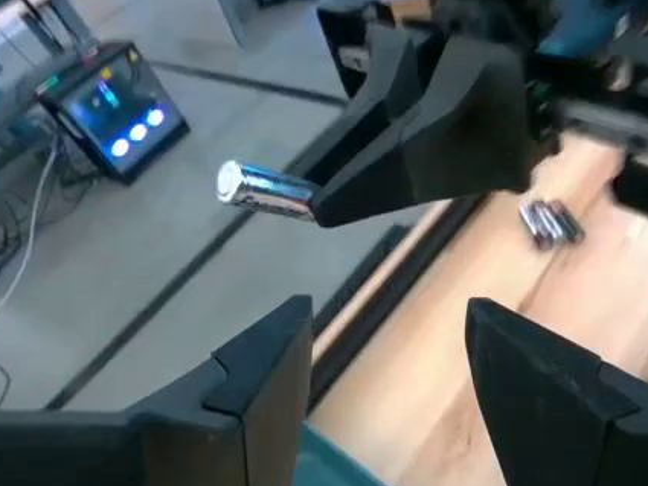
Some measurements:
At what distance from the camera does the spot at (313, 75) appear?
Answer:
Around 266 centimetres.
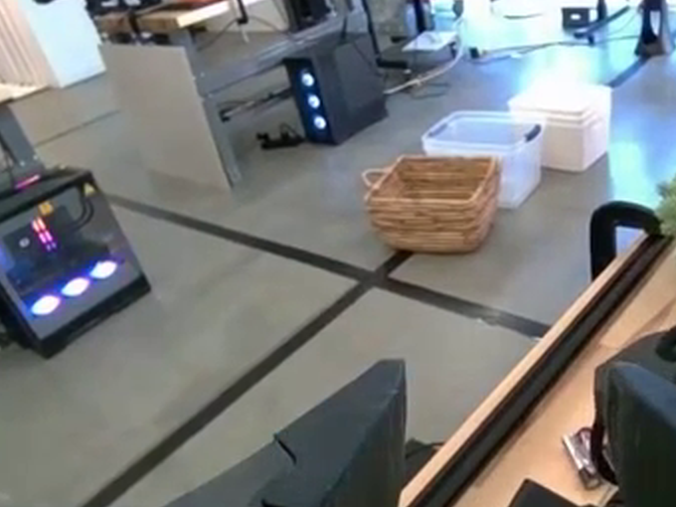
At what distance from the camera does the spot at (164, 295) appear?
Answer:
Around 274 centimetres.
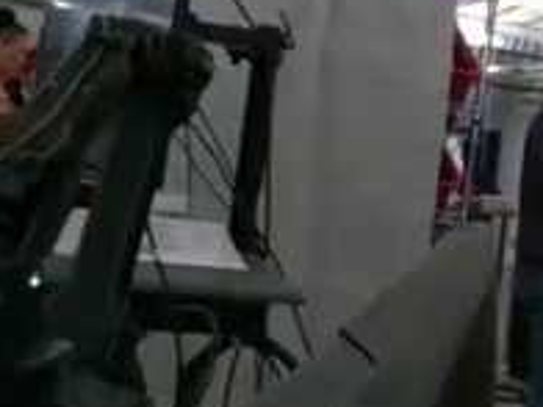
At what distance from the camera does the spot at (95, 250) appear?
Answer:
Around 72 centimetres.
